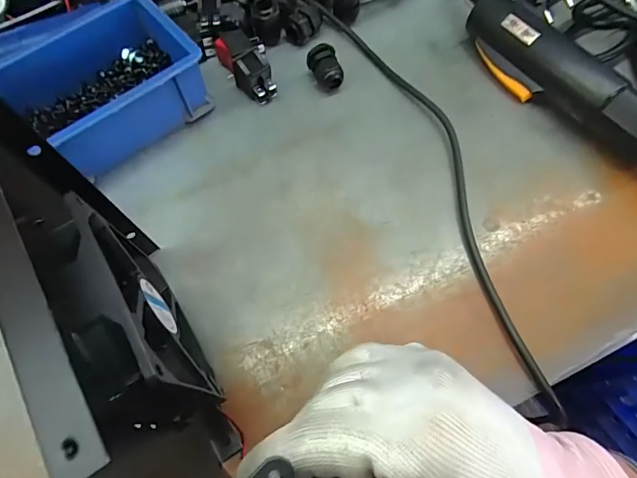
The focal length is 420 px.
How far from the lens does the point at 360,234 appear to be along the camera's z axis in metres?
0.293

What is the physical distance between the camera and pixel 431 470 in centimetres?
13.6

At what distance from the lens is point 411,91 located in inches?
13.49

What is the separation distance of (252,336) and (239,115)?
0.183 metres

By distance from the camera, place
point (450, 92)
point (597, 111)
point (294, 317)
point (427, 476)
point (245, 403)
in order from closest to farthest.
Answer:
point (427, 476)
point (245, 403)
point (294, 317)
point (597, 111)
point (450, 92)

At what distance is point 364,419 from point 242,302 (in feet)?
0.480

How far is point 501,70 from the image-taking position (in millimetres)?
342

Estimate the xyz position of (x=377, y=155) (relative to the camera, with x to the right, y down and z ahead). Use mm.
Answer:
(45, -63, 322)

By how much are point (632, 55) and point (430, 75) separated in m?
0.170

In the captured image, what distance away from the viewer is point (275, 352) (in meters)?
0.261

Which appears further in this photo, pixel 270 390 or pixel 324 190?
pixel 324 190

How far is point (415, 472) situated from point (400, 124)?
260 millimetres

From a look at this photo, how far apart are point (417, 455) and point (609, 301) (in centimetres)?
32.2

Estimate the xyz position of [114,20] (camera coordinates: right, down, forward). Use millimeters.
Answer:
(-158, -169, 330)

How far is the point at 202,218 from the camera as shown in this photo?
0.309 m

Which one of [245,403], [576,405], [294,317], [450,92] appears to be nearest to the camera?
[245,403]

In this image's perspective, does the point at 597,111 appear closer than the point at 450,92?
Yes

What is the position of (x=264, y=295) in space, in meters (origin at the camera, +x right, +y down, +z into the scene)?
(-0.035, 0.037, 0.279)

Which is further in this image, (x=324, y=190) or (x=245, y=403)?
(x=324, y=190)

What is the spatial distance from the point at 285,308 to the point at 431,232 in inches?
4.45

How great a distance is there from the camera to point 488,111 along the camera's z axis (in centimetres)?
33.5

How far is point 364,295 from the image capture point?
0.906 feet

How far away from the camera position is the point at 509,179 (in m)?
0.312
